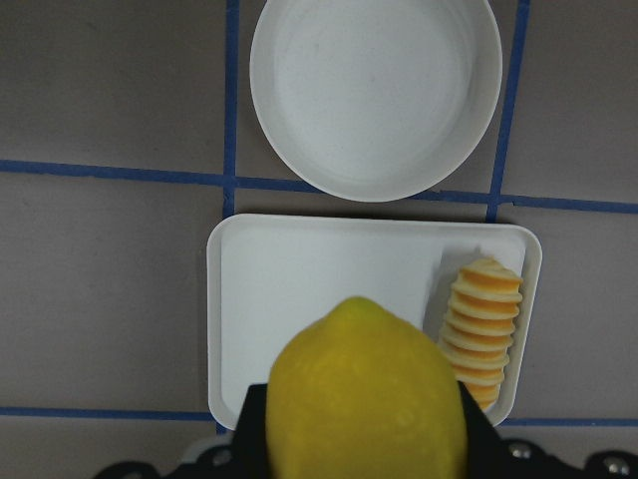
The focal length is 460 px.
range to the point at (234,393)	18 in
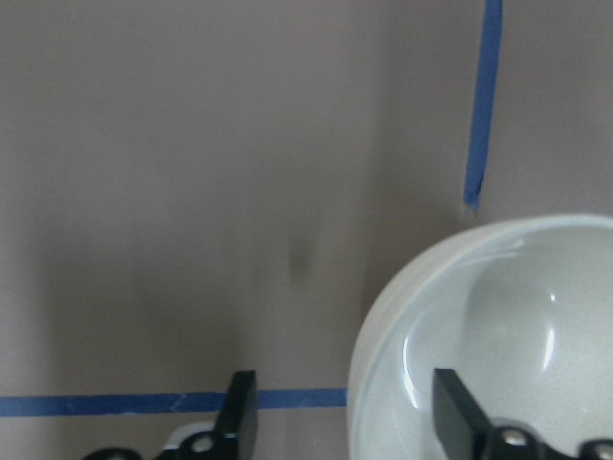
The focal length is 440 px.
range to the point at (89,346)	8 in
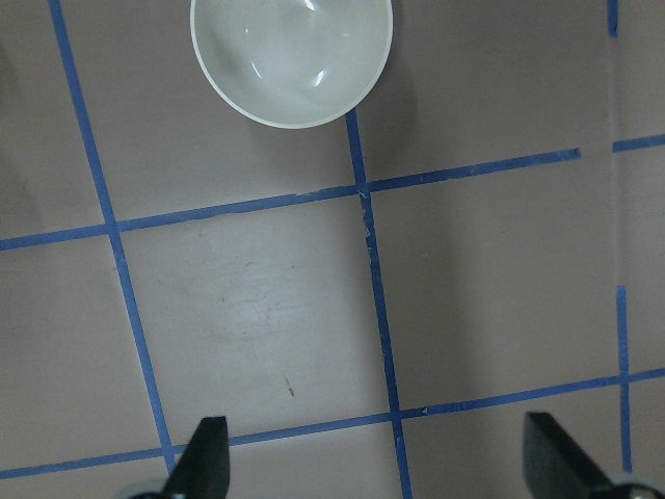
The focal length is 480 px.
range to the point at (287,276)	18 in
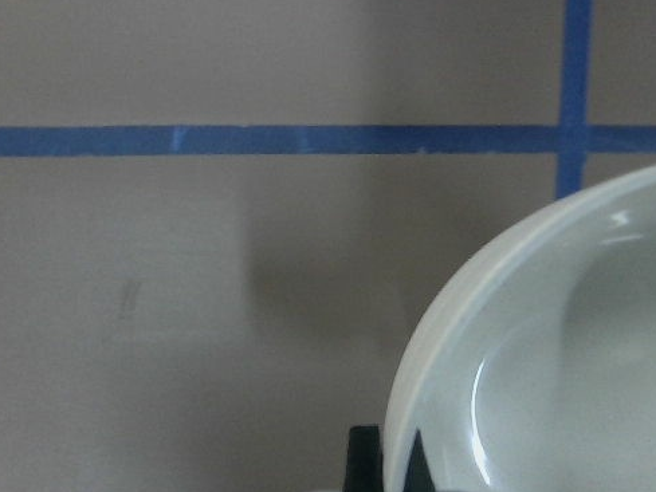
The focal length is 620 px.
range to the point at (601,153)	9 in
